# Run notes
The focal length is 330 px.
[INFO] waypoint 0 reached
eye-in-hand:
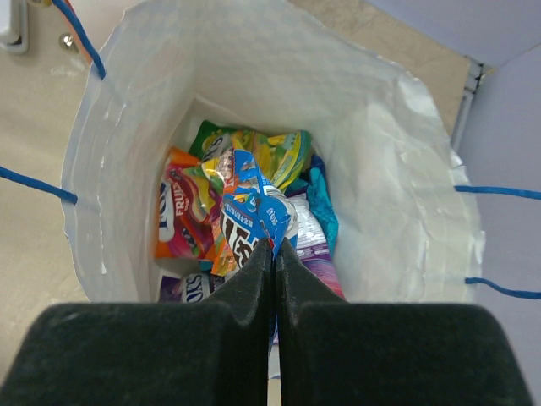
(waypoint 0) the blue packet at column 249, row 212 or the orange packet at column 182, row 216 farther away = The orange packet.
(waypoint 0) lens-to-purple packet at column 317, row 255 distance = 36.3 centimetres.
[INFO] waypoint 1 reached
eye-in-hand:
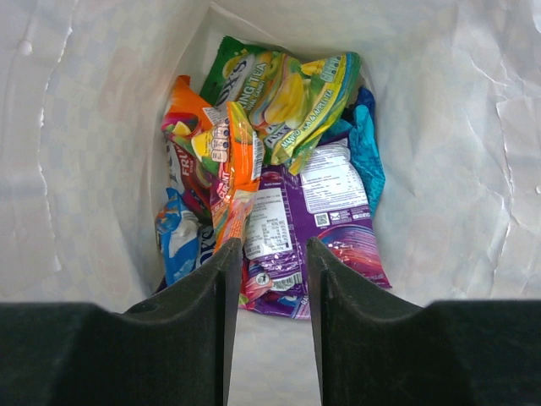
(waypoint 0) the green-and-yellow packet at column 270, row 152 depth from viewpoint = 38.1 centimetres.
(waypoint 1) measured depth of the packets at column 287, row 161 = 28.3 centimetres.
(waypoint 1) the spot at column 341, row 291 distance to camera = 8.5 centimetres.
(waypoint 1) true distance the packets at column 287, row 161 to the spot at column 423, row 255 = 13.8 centimetres.
